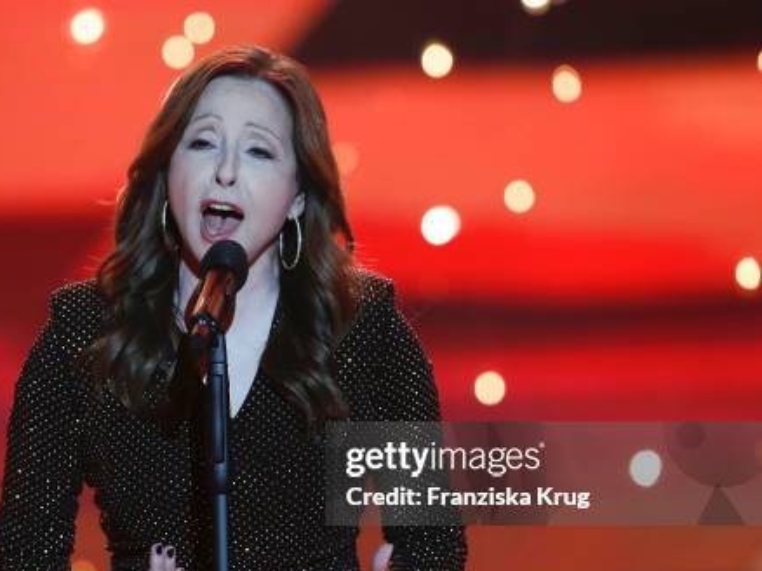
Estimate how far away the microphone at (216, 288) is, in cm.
1185.6
